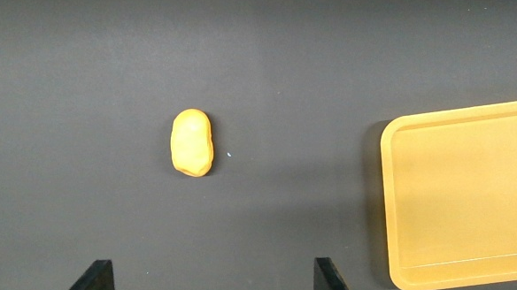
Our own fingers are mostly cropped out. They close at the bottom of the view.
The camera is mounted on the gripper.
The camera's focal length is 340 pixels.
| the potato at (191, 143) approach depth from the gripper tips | 290 mm |
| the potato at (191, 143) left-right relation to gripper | left |
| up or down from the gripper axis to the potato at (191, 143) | up |
